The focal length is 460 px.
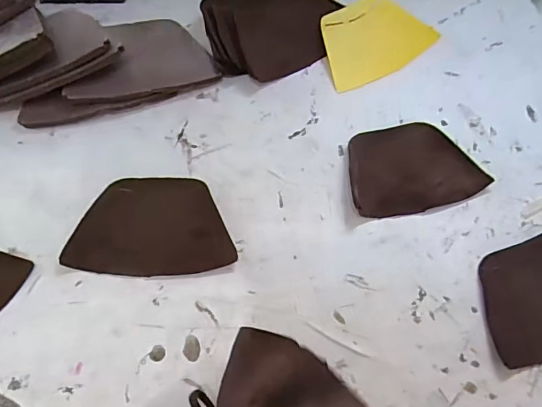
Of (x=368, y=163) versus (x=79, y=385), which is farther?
(x=368, y=163)

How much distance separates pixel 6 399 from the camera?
26.2cm

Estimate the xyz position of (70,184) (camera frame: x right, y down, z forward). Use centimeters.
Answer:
(-14.6, -1.4, 33.3)

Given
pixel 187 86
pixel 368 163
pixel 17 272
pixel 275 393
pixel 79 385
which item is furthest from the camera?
pixel 187 86

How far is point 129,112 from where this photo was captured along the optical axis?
36.0 cm

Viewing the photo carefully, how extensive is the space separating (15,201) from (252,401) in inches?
8.83

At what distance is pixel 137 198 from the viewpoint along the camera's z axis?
321 mm

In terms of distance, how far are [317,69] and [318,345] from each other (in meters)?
0.23

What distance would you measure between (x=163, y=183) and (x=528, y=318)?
259mm

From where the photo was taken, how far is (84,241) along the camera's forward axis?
30.4 cm

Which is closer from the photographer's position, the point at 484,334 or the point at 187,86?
the point at 484,334

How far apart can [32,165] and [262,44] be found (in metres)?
0.20

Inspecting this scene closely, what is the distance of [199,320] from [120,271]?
63mm

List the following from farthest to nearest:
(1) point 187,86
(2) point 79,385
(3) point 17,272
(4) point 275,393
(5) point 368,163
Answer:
(1) point 187,86, (5) point 368,163, (3) point 17,272, (2) point 79,385, (4) point 275,393

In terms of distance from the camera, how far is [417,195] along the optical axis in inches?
12.99

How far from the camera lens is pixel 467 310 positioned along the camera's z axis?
29.5 cm

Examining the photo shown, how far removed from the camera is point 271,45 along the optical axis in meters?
0.39

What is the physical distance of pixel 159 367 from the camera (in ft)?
0.90

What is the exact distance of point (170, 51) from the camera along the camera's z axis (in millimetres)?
385

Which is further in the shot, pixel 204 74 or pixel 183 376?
pixel 204 74

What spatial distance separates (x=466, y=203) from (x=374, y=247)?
3.12 inches

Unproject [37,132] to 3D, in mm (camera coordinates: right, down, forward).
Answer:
(-179, -54, 353)

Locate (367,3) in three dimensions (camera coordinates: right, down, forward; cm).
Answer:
(8.4, -17.5, 40.7)
